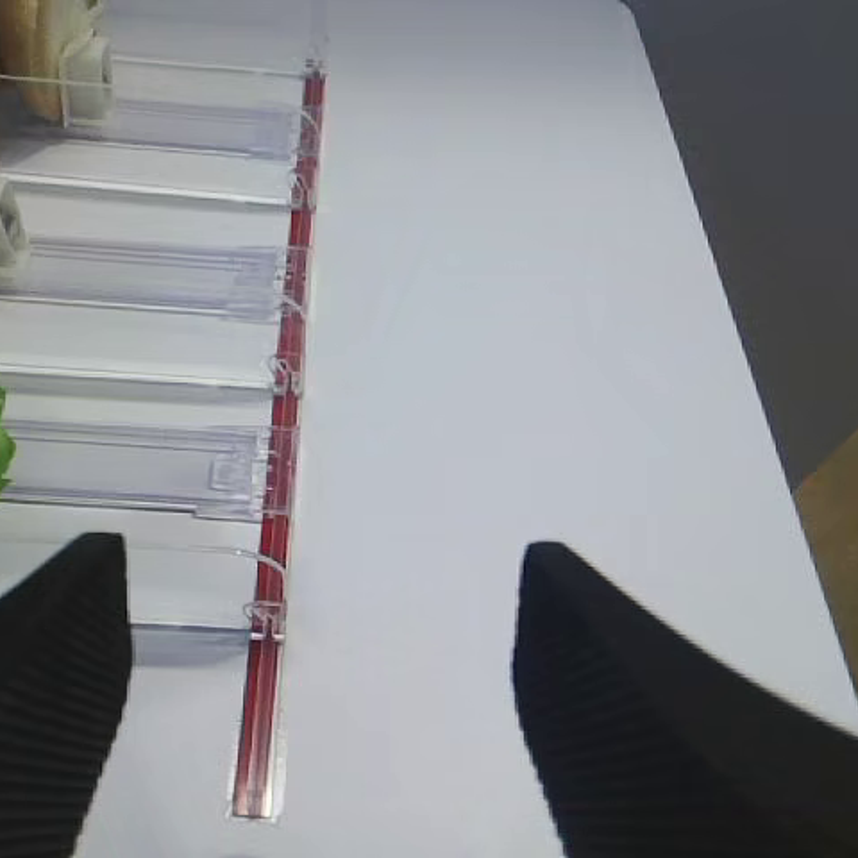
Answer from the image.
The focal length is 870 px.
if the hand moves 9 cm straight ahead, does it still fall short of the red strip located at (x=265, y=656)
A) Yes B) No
A
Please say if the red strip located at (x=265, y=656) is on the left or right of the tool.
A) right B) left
B
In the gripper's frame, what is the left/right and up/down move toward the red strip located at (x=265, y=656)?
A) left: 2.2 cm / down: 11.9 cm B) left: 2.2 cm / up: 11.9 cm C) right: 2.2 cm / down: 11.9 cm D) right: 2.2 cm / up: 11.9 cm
A
